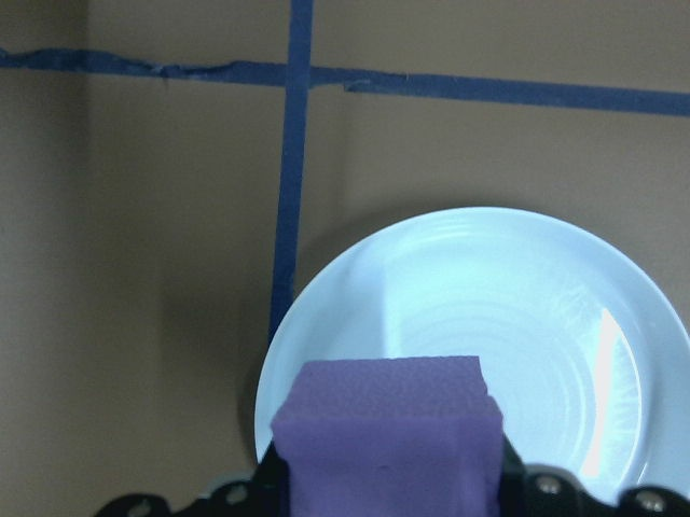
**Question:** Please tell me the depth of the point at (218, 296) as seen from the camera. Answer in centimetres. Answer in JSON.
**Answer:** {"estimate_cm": 23.1}

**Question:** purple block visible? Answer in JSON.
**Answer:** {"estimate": true}

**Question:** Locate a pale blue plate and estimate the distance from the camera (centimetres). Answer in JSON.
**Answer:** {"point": [474, 323], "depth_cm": 22.6}

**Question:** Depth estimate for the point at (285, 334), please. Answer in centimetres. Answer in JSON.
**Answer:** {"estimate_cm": 21.9}

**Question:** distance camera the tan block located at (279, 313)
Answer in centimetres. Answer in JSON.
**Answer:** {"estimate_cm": null}

